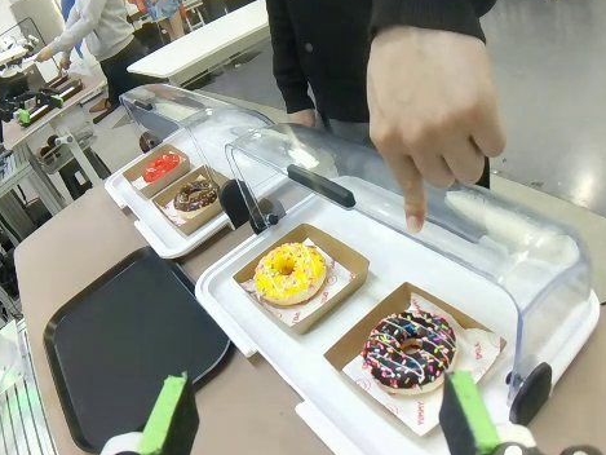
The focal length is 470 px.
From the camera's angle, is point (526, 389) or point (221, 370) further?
point (221, 370)

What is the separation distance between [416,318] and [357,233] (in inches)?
7.87

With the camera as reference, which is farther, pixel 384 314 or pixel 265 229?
pixel 265 229

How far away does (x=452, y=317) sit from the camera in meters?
0.456

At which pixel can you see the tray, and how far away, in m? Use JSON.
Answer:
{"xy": [132, 345], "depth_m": 0.657}

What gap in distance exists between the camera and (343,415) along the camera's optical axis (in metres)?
0.432

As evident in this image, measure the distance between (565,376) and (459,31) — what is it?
0.334 metres

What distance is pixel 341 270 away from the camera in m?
0.570

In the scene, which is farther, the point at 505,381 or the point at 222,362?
the point at 222,362

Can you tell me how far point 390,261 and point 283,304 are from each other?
140 mm

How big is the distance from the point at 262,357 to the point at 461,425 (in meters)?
0.450

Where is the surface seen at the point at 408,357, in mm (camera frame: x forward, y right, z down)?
(421, 99, 120)

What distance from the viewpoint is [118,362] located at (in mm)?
644

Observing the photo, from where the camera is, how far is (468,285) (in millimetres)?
494

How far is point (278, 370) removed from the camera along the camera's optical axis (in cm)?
50.1

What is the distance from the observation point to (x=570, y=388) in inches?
15.09

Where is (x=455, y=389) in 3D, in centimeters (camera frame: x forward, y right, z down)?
(11.8, 4.1, 4.3)

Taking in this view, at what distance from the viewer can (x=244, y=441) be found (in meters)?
0.460
